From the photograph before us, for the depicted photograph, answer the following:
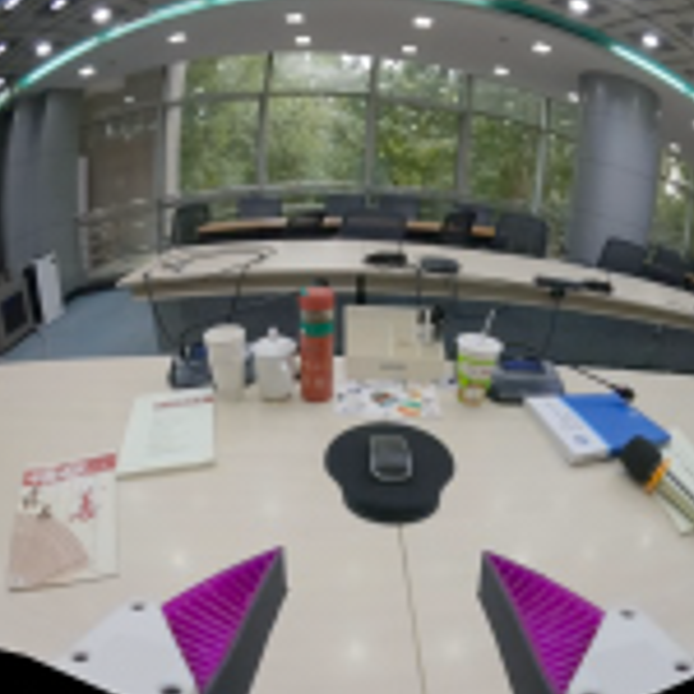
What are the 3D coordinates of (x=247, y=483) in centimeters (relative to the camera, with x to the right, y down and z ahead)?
(-15.7, 20.4, 58.6)

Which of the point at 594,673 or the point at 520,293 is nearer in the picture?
the point at 594,673

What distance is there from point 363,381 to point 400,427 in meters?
0.191

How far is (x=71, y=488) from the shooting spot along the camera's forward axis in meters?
0.535

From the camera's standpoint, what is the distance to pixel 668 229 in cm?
536.7

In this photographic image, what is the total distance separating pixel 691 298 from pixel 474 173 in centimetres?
366.5

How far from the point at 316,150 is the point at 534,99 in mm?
3330

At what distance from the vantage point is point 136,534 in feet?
1.546

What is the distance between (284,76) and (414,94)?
1759mm

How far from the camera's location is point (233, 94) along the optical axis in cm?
446.5

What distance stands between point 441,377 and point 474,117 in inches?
215.53

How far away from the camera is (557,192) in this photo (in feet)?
17.640

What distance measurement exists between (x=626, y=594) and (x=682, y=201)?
8.091m

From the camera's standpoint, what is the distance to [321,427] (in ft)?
2.395

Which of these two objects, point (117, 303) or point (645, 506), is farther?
point (117, 303)

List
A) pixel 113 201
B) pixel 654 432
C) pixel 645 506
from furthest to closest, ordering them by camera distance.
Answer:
pixel 113 201 > pixel 654 432 > pixel 645 506

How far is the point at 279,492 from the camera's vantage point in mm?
569

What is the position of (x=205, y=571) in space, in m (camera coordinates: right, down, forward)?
(-0.185, 0.271, 0.428)

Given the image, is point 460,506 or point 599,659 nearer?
point 599,659

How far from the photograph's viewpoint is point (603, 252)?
10.739 ft

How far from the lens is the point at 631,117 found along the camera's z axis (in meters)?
3.021

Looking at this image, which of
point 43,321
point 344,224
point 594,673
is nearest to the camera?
point 594,673

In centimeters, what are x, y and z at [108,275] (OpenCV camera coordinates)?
(-343.0, -114.6, 502.5)
